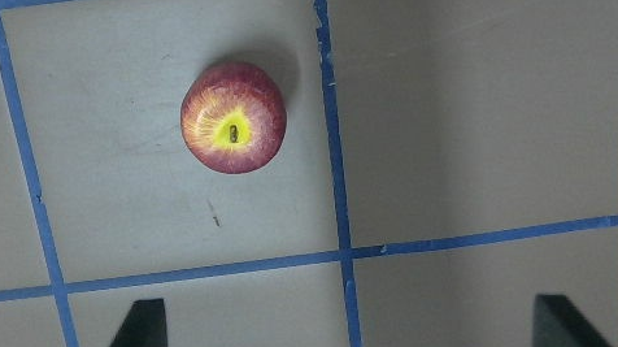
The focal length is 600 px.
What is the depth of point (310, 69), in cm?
46.3
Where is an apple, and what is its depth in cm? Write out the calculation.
Location: (234, 116)
Edges: (196, 157), (272, 80)
Apparent size = √((272 − 196)² + (157 − 80)²) = 108 px
True size ≈ 7.4 cm
Depth = focal length × true size / apparent size = 600 × 7.4 / 108 = 41.1 cm
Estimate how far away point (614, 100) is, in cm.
47.6
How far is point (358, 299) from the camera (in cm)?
51.5
